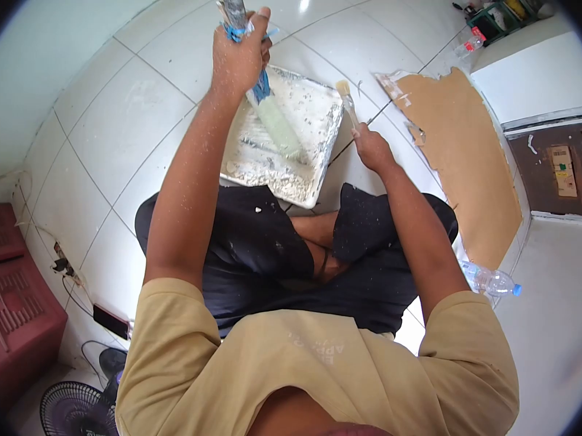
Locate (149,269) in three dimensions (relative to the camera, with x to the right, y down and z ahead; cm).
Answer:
(-19.9, 7.2, 26.4)

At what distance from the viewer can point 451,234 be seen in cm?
42.9

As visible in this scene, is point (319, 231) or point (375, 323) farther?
point (319, 231)

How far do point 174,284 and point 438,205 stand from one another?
0.553m

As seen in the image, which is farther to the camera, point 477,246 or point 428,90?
point 477,246

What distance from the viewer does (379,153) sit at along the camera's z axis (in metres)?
0.487

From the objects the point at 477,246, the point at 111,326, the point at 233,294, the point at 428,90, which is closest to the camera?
the point at 233,294

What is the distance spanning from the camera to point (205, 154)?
259mm

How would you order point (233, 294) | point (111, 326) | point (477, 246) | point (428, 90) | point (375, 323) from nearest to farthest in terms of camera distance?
1. point (233, 294)
2. point (375, 323)
3. point (111, 326)
4. point (428, 90)
5. point (477, 246)

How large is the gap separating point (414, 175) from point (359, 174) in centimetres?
21.1

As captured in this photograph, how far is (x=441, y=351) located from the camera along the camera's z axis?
183 millimetres

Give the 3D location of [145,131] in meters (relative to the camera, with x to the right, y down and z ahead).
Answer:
(-0.423, -0.257, 0.517)

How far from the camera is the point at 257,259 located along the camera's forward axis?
1.331 feet

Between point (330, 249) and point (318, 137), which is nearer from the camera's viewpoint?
point (330, 249)

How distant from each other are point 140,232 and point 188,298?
17.8 cm

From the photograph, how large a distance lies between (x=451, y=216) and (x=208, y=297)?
555mm

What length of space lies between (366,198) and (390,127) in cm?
30.8

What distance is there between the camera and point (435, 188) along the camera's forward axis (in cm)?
66.1

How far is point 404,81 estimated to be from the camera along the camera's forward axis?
62.3cm

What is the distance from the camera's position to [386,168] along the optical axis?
0.469m

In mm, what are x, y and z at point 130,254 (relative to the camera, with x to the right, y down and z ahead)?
(-460, 103, 514)

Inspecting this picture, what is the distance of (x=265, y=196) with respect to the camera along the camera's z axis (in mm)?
478

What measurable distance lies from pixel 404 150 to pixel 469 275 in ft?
1.650
